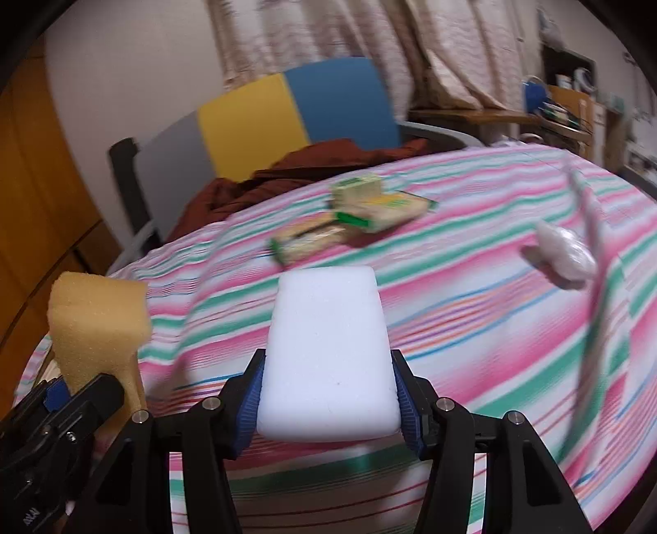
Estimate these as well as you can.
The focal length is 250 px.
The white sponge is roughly 2.2 inches across.
